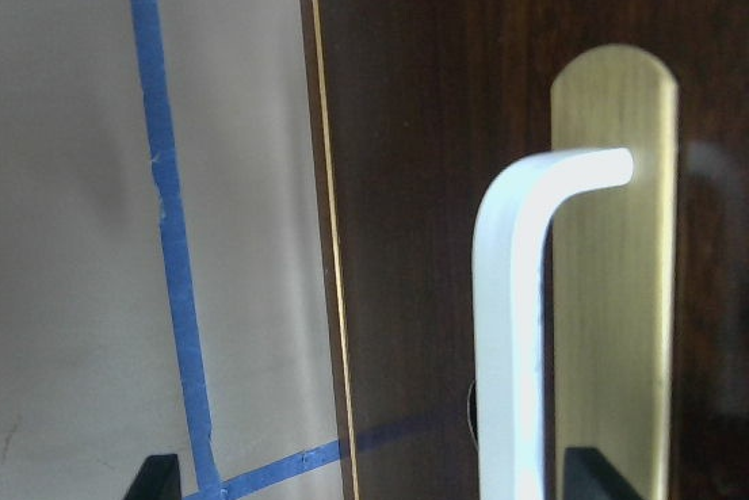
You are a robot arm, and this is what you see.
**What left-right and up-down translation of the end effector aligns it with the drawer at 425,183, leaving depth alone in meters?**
right: 0.022 m, up: 0.070 m

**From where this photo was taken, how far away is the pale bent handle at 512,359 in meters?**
roughly 0.124 m

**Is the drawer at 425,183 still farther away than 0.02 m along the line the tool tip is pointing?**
yes

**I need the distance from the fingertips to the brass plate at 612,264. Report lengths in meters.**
roughly 0.077 m

